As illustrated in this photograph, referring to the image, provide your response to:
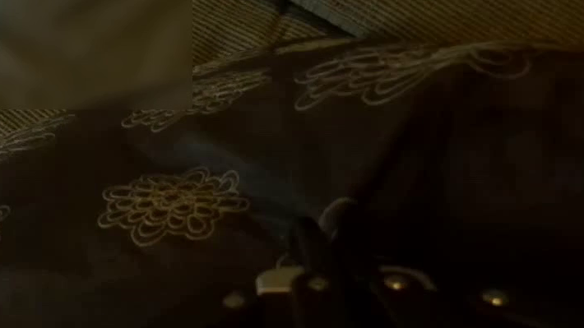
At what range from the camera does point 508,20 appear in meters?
0.57

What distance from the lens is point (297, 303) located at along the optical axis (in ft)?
0.40

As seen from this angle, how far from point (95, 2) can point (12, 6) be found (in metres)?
0.08

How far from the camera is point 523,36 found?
1.849 ft

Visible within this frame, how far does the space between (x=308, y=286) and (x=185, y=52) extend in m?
0.49

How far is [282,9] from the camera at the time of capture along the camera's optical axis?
60.4 centimetres

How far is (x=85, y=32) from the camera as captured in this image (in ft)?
1.90

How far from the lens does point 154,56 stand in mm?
583

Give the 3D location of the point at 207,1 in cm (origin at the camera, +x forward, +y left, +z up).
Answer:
(59.6, 8.4, 16.0)

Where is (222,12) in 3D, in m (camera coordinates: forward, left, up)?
(0.595, 0.069, 0.148)

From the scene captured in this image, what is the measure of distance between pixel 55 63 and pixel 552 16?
0.46 metres

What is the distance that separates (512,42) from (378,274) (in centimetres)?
47.7

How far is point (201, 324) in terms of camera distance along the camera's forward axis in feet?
0.36

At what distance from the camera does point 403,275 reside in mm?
136

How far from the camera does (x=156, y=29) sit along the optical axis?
1.924 ft

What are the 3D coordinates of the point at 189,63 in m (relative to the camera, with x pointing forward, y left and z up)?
(0.585, 0.100, 0.098)
